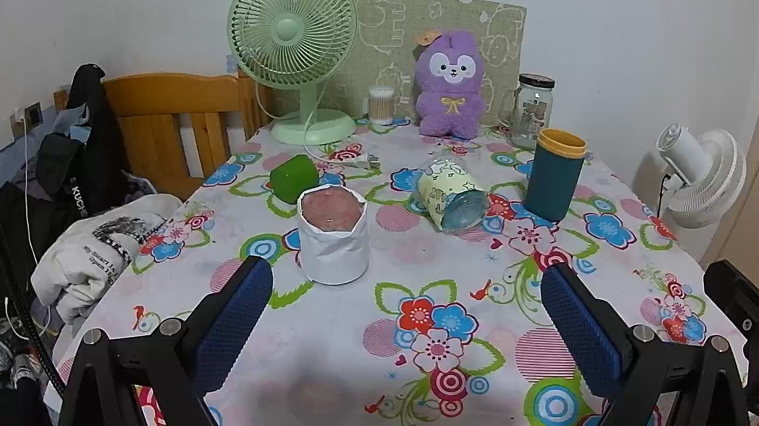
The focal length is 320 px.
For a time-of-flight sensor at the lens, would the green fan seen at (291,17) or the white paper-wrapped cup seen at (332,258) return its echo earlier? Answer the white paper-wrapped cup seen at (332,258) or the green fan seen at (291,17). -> the white paper-wrapped cup
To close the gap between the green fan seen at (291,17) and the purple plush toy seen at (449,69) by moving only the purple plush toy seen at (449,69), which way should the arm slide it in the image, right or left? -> left
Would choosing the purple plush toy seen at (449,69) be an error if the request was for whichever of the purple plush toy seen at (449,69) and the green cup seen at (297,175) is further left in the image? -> yes
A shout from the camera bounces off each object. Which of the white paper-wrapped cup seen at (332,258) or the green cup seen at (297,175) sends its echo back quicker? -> the white paper-wrapped cup
